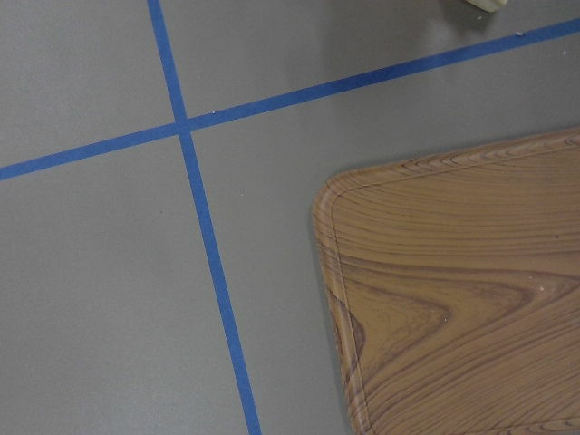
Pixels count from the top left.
Query: Can you tell how far the spot at pixel (432, 407) is from the camera? No need to be exact.
Result: 31cm
Query: For this image, is the spot at pixel (65, 395) less than 85cm away from the camera? Yes or no?
Result: yes
Query: is the spot at pixel (55, 347) further away than 21cm from cam
Yes or no?
Result: yes
Query: If I drew a straight line from the spot at pixel (250, 229) to the spot at pixel (491, 280), how long would it be? No need to be exact.
Result: 18cm
Query: The spot at pixel (112, 31) is how far from the camera? No need to be exact.
Result: 34cm
